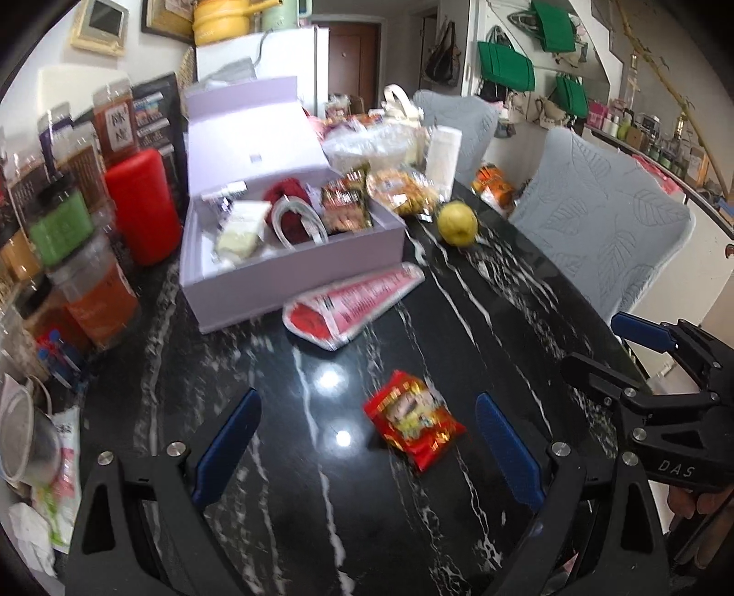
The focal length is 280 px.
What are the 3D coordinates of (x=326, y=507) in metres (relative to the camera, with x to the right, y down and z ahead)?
(-0.024, 0.124, 0.145)

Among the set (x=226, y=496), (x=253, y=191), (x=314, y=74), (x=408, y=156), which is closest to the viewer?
(x=226, y=496)

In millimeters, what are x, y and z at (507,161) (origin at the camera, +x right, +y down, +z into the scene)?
(1187, -1241, 1898)

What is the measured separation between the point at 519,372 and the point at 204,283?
0.283 meters

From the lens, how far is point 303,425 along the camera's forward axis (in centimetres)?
18.5

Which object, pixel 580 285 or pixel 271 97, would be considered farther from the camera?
pixel 580 285

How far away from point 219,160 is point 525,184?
2.071 meters

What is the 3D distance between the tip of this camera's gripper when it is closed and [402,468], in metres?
0.083

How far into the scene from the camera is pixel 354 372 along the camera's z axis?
0.219 meters

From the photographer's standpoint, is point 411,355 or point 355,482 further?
point 411,355

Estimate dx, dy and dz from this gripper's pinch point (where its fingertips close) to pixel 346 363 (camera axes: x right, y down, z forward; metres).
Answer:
(-0.015, 0.008, 0.093)

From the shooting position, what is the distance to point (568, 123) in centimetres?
152.8

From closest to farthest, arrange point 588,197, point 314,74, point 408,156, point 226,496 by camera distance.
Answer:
point 226,496, point 408,156, point 588,197, point 314,74

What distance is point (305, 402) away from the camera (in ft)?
0.650

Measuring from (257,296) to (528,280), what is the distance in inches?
12.27

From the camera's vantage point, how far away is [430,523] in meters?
0.137

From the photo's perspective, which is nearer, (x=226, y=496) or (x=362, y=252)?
(x=226, y=496)

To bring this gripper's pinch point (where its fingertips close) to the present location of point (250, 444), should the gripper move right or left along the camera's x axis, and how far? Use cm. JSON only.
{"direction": "left", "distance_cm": 8.1}

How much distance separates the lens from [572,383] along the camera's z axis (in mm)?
119

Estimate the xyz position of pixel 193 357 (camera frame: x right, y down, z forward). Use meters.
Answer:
(-0.155, 0.043, 0.218)

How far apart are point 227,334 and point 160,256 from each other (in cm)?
19.8

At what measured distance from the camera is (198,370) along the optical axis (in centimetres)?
20.9

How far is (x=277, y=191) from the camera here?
0.334 m

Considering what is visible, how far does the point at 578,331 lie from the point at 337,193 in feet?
1.063

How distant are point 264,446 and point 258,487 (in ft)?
0.101

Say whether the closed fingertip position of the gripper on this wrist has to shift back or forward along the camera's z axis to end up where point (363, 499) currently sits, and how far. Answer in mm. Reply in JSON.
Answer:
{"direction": "forward", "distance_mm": 20}

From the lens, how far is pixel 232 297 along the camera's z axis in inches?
9.13
